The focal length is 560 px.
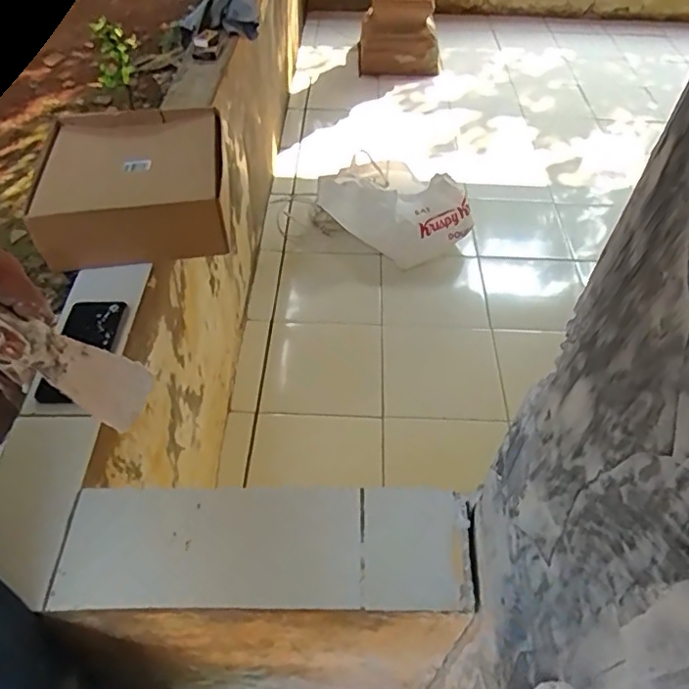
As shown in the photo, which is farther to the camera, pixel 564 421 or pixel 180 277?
pixel 180 277

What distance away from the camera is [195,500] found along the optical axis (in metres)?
0.585

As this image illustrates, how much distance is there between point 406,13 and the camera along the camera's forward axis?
245.5cm

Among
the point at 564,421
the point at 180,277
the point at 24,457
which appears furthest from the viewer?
the point at 180,277

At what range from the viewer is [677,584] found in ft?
0.758

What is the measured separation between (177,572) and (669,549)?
1.465 ft

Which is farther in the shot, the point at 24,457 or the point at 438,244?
the point at 438,244

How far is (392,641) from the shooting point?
611 mm

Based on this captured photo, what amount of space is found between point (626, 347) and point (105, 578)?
508mm

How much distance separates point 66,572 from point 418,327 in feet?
3.809

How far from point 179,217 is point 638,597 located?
0.709 m

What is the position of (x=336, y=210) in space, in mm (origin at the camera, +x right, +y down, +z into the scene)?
(-26, -411, 1710)

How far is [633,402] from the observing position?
0.893ft

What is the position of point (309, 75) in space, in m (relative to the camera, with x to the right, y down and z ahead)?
(-0.169, -1.303, 2.695)

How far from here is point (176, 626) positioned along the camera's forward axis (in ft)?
1.852

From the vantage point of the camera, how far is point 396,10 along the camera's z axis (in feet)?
8.041

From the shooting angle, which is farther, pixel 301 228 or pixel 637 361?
pixel 301 228

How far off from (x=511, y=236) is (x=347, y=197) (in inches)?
44.04

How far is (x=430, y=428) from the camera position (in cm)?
132.4

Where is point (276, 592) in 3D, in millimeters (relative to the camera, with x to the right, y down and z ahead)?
(-65, 237, 531)

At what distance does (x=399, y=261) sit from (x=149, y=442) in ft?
3.478

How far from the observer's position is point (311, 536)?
0.568m

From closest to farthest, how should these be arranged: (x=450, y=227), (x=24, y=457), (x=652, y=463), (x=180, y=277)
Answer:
(x=652, y=463)
(x=24, y=457)
(x=180, y=277)
(x=450, y=227)
